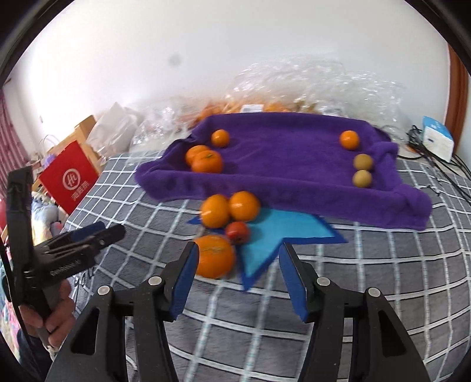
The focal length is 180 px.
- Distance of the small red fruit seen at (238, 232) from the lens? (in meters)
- 0.168 m.
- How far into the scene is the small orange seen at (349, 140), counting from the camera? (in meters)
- 0.234 m.
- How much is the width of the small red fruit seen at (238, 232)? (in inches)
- 0.9 in.
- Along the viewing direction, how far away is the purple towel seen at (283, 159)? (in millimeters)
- 255 mm.
